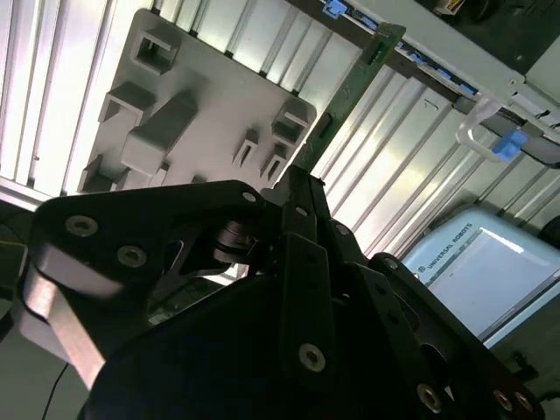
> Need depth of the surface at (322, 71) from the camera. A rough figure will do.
0.36 m
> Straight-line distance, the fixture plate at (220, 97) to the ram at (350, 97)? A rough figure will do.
0.24 m
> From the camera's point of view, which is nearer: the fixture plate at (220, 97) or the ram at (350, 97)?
the ram
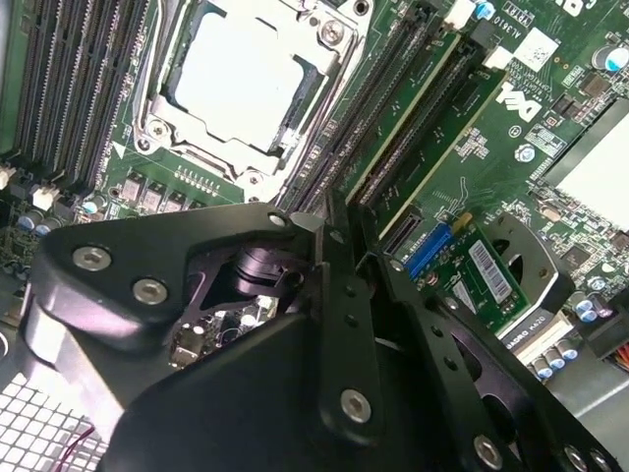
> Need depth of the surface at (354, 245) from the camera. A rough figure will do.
0.14 m
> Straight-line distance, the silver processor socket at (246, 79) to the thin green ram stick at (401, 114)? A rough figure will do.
0.06 m
